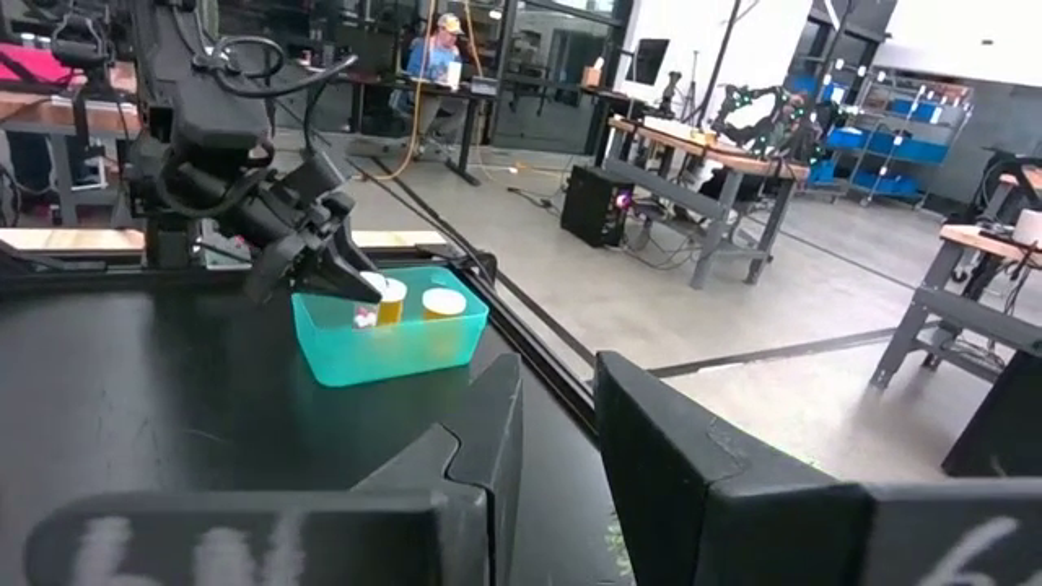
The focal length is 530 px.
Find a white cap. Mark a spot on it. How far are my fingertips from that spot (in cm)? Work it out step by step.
Where the fingertips would meet: at (569, 379), depth ≈ 10.9 cm
White cap: at (443, 300), depth ≈ 57.0 cm
Forward = object depth - fingertip depth = 57.0 - 10.9 = 46.1 cm
Right of the fingertips ≈ -9.0 cm
Down from the fingertips ≈ -0.6 cm
Distance = √(forward² + right² + down²) = √(46.1² + (-9.0)² + (-0.6)²) = 47.0 cm
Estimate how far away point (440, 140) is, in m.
4.835
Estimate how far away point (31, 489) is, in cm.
34.9
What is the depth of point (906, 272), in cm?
430.1
